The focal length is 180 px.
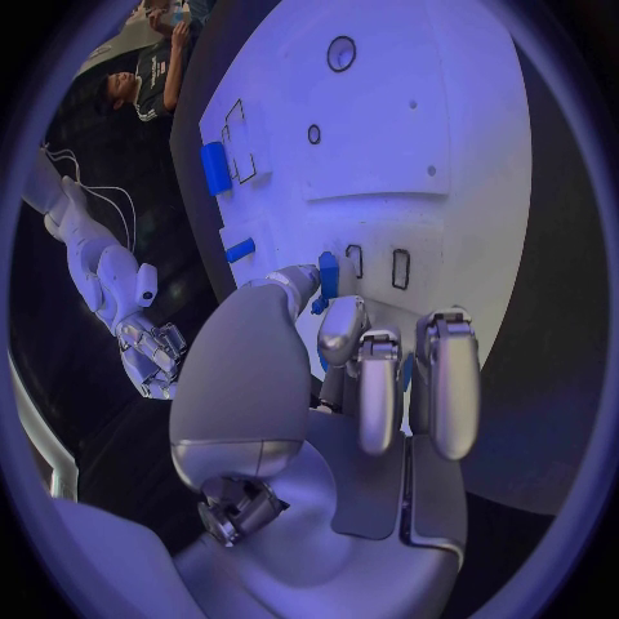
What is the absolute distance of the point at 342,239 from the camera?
135mm

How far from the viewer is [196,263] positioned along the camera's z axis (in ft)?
3.447

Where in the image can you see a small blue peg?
(329, 275)

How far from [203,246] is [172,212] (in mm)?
678

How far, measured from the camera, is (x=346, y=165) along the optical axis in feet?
0.338

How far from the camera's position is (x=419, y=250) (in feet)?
0.320

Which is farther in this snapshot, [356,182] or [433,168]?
[356,182]

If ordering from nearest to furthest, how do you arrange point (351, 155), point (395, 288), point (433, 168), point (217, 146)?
point (433, 168) < point (351, 155) < point (395, 288) < point (217, 146)

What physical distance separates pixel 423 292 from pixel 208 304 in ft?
4.667

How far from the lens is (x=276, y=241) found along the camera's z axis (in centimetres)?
20.6

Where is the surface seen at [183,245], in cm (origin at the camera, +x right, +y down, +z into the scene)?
(-84.8, -34.0, 93.8)

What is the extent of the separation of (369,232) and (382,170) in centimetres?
3.6

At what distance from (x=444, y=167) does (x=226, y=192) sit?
11.18 inches

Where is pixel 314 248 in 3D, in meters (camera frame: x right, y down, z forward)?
(0.001, -0.047, 0.162)

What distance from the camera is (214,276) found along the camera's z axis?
0.522 metres

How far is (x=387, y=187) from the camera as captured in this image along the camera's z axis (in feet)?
0.304

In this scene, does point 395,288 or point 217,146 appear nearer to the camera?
point 395,288

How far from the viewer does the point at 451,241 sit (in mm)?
85
